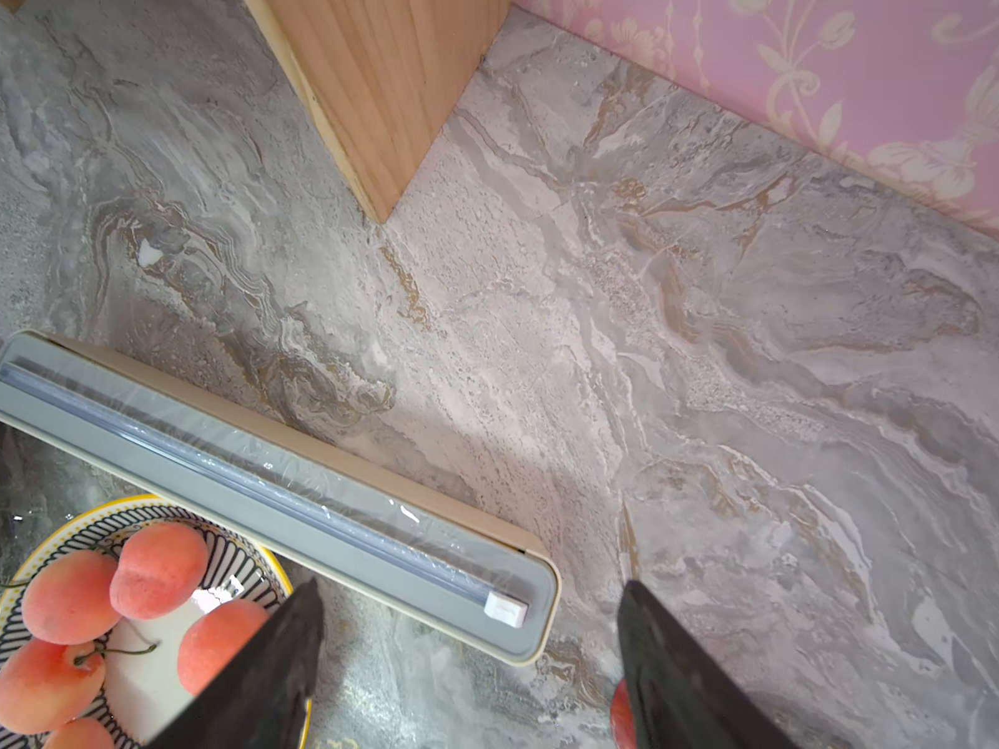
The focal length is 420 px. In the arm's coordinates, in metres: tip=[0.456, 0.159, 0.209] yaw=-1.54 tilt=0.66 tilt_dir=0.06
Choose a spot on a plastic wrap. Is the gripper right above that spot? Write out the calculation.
Plastic wrap: pixel (477, 588)
Spot straight below the gripper: (472, 515)
Offset right in the picture ~ 0.003 m
Offset up in the picture ~ -0.032 m
Picture right, in the arm's axes = (cos(yaw), sin(yaw)) = (cos(-1.54), sin(-1.54)) = (0.031, -1.000)
Picture up, in the arm's axes = (-sin(yaw), cos(yaw)) = (1.000, 0.031)
Move = offset right * picture right + offset up * picture up = 0.003 * (0.031, -1.000) + (-0.032) * (1.000, 0.031) = (-0.032, -0.004) m
Goal = tip + move = (0.456, 0.159) + (-0.032, -0.004) = (0.424, 0.155) m
Distance to move = sqrt((-0.032)**2 + (-0.004)**2) = 0.032 m
Lined up (within 0.02 m)? 0.032 >= 0.02, so no
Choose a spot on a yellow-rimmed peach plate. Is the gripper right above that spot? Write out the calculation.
Yellow-rimmed peach plate: pixel (145, 698)
Spot straight below the gripper: (472, 515)
Offset right in the picture ~ -0.215 m
Offset up in the picture ~ -0.116 m
Picture right, in the arm's axes = (cos(yaw), sin(yaw)) = (cos(-1.54), sin(-1.54)) = (0.031, -1.000)
Picture up, in the arm's axes = (-sin(yaw), cos(yaw)) = (1.000, 0.031)
Move = offset right * picture right + offset up * picture up = -0.215 * (0.031, -1.000) + (-0.116) * (1.000, 0.031) = (-0.123, 0.211) m
Goal = tip + move = (0.456, 0.159) + (-0.123, 0.211) = (0.333, 0.370) m
Distance to move = sqrt((-0.123)**2 + 0.211**2) = 0.244 m
Lined up (within 0.02 m)? 0.244 >= 0.02, so no
